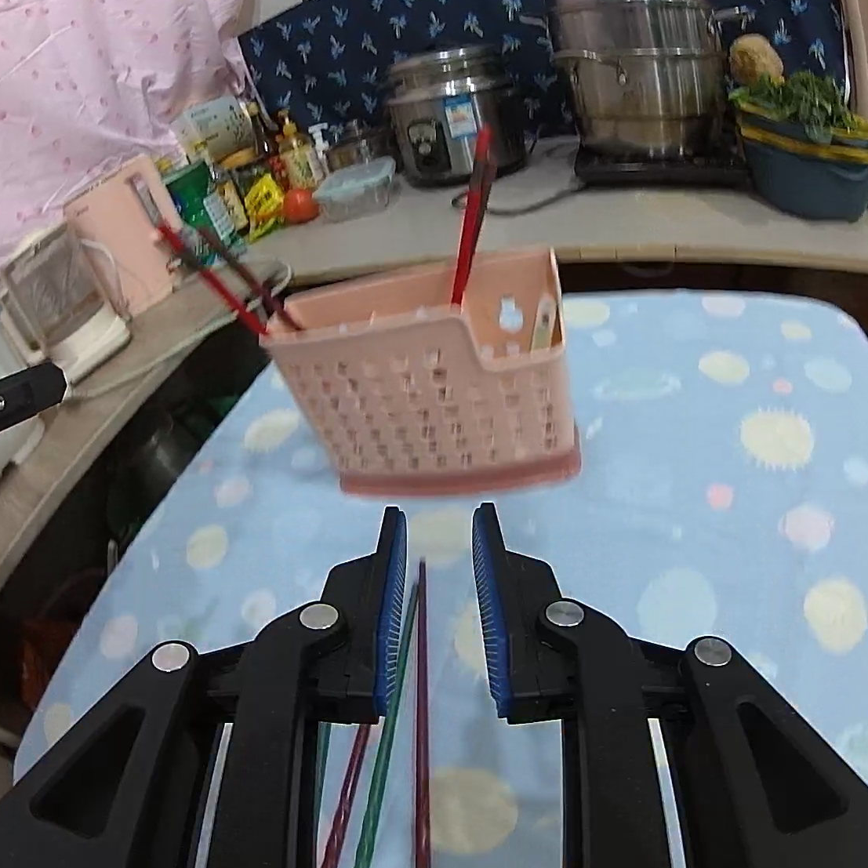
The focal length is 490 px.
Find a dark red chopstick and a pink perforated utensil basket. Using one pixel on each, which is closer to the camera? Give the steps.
Dark red chopstick: pixel (423, 649), depth ≈ 25.8 cm
Pink perforated utensil basket: pixel (419, 394), depth ≈ 29.5 cm
Compare the depths: 25.8 < 29.5
Answer: dark red chopstick
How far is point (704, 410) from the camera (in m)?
0.338
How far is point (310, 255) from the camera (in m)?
0.740
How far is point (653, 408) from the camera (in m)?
0.355
